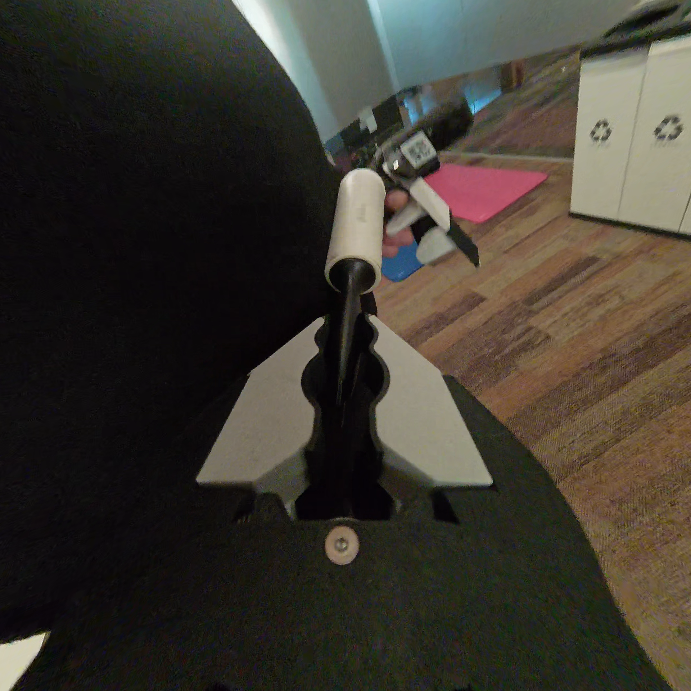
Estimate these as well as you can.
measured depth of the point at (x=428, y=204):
27.2cm.
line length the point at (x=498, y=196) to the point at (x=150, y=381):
259.8cm.
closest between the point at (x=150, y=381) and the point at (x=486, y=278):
The point at (x=150, y=381).
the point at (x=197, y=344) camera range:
16.3cm.
